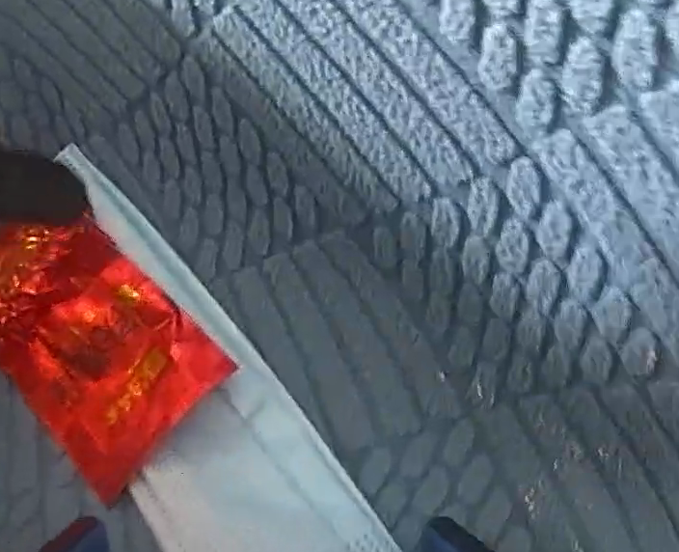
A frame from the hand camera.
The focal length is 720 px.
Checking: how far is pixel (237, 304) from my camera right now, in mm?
About 214 millimetres.
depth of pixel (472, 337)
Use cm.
About 19.2 centimetres.
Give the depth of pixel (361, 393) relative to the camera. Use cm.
About 19.6 centimetres.
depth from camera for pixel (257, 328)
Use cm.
About 21.0 centimetres.
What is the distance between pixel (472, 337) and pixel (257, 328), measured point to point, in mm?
About 63 millimetres.
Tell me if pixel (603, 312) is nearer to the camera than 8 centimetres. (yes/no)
No.
